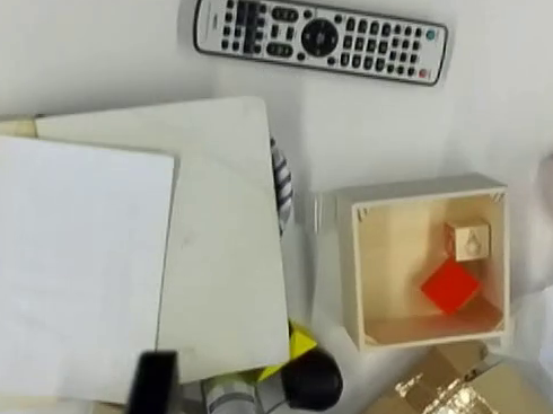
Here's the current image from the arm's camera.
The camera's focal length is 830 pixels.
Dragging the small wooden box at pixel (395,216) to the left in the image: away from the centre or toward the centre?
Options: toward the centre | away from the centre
toward the centre
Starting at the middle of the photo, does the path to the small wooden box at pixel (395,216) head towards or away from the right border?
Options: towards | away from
towards
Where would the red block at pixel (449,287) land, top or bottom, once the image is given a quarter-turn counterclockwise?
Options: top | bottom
top
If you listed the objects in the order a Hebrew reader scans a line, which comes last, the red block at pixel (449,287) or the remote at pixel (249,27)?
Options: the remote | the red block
the remote
